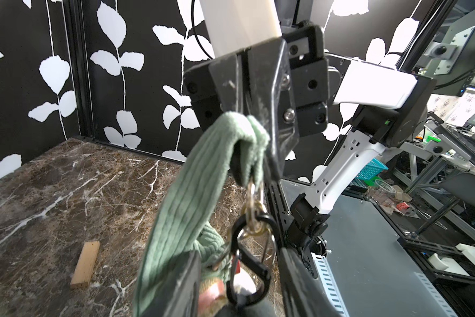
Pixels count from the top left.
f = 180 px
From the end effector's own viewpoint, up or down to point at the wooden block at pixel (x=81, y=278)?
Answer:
down
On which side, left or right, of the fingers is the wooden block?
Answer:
left
